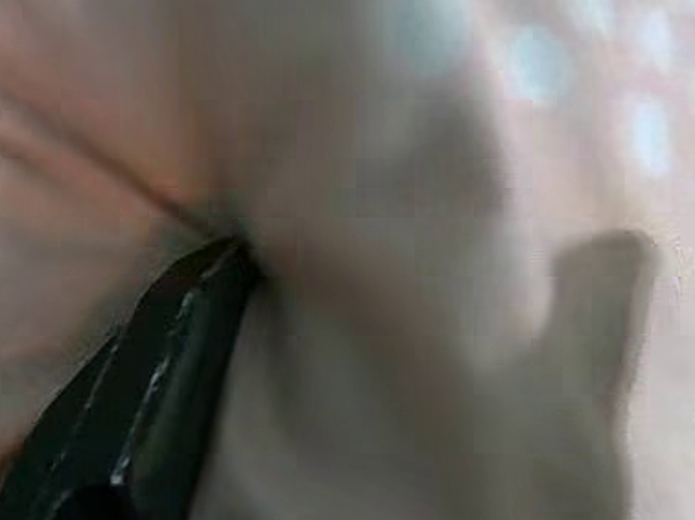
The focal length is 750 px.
Q: Compute the depth of the spot at pixel (225, 360) in camera coordinates. Answer in m.
A: 0.095 m.
Q: What's the distance between the spot at pixel (544, 124) and the spot at pixel (142, 319)? Answer in m.
A: 0.056 m.
Q: Could you estimate how far the spot at pixel (319, 294) is from the camera? Answer in m.
A: 0.093 m.
Q: Depth to the spot at pixel (642, 511), please. Answer in m.
A: 0.101 m.
Q: How far away from the viewer does the spot at pixel (45, 353) sit? Answer in m.
A: 0.090 m.
Q: Please report the distance between the lens and the spot at pixel (142, 319). Answer in m.
A: 0.085 m.
Q: What's the camera's distance to the spot at pixel (544, 124)? Answer in m.
A: 0.098 m.
Q: What depth does the camera see the spot at pixel (242, 128) at? Answer in m.
A: 0.093 m.
